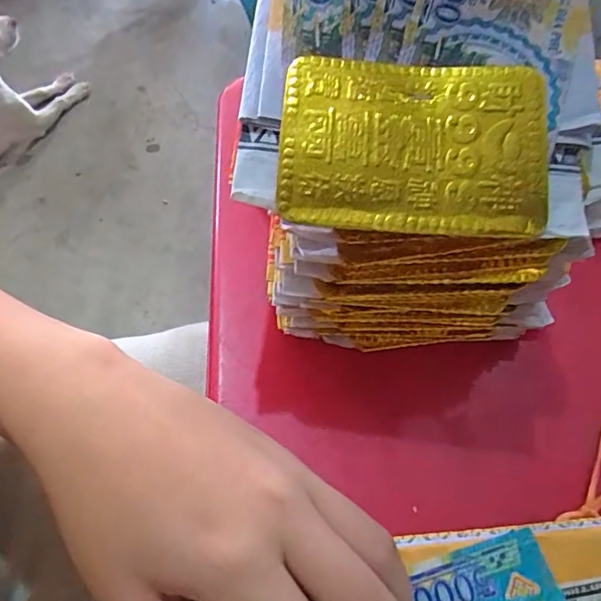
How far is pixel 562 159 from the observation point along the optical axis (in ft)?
0.59

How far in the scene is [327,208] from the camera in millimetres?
177

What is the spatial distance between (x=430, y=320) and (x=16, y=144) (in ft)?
3.44

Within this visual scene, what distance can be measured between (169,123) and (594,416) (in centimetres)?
110.6

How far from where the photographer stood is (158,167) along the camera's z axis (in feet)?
3.54

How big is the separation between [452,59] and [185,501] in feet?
0.59

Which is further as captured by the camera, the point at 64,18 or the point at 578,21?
the point at 64,18

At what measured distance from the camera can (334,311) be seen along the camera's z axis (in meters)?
0.23

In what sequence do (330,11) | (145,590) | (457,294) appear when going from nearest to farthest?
(145,590) < (330,11) < (457,294)

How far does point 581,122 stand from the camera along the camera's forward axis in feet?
0.59

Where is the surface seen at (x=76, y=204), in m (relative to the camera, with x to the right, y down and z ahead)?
(-0.418, -0.180, 0.955)

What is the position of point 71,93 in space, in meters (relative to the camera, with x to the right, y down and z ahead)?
(-0.508, -0.458, 1.133)

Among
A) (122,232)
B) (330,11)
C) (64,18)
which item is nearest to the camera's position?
(330,11)

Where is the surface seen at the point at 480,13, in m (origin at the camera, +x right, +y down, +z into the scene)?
(0.067, -0.107, 0.190)

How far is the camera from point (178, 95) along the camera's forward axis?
1205mm

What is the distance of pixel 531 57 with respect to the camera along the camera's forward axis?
0.616ft

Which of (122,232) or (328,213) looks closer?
(328,213)

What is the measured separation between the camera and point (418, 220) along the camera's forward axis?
17.6 cm

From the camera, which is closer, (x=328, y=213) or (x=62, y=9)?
(x=328, y=213)

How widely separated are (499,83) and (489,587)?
18.6 cm

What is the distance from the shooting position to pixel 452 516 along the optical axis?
0.702ft

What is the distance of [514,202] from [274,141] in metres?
0.09

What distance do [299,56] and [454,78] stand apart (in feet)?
0.19
